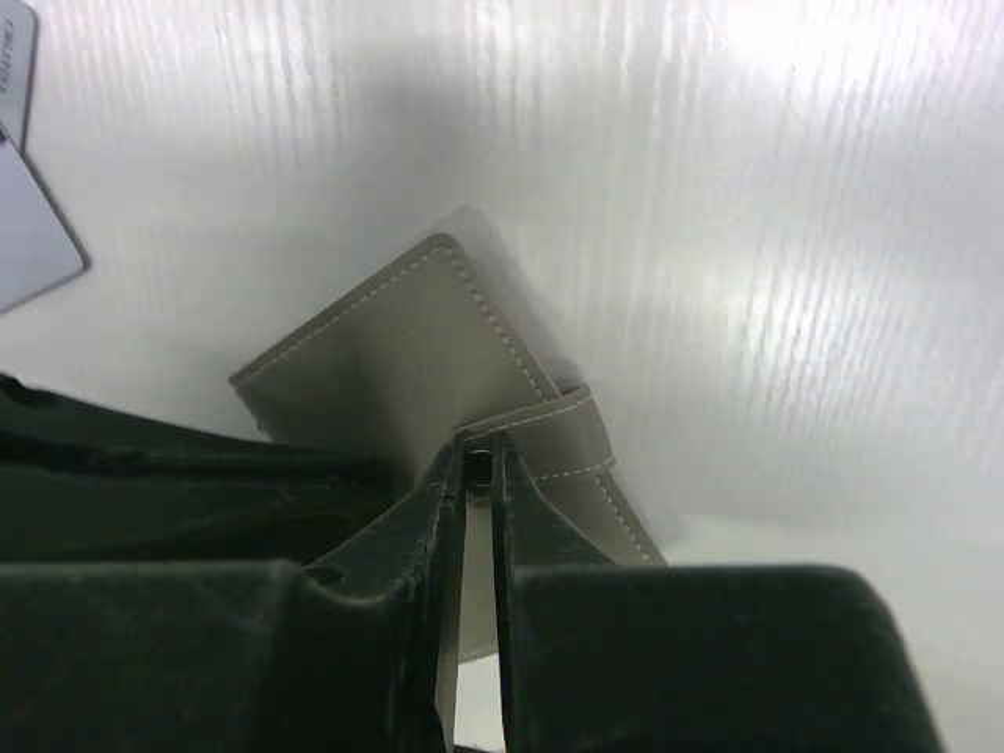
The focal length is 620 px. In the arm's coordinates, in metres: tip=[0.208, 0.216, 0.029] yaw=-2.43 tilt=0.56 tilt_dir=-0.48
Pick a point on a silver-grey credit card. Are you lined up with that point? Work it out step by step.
Silver-grey credit card: at (40, 258)
Going straight down, the gripper lands at: (482, 458)
Gap right in the picture ≈ -0.132 m
Gap up in the picture ≈ 0.045 m
Picture right, in the arm's axes = (cos(yaw), sin(yaw)) = (cos(-2.43), sin(-2.43)) = (-0.757, -0.653)
Picture up, in the arm's axes = (-sin(yaw), cos(yaw)) = (0.653, -0.757)
Move = gap right * picture right + gap up * picture up = -0.132 * (-0.757, -0.653) + 0.045 * (0.653, -0.757) = (0.129, 0.052) m
Goal = tip + move = (0.208, 0.216) + (0.129, 0.052) = (0.337, 0.268) m
Distance to move = sqrt(0.129^2 + 0.052^2) = 0.139 m
Lined up (within 0.02 m)? 0.139 >= 0.02, so no
